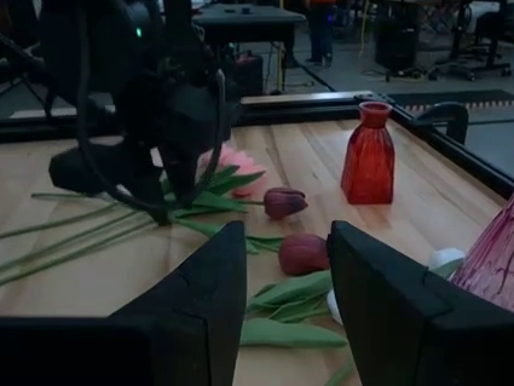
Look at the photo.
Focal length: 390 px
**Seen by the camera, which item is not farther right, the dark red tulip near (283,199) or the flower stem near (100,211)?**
the flower stem

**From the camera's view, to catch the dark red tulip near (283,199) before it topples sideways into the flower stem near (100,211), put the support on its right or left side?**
left

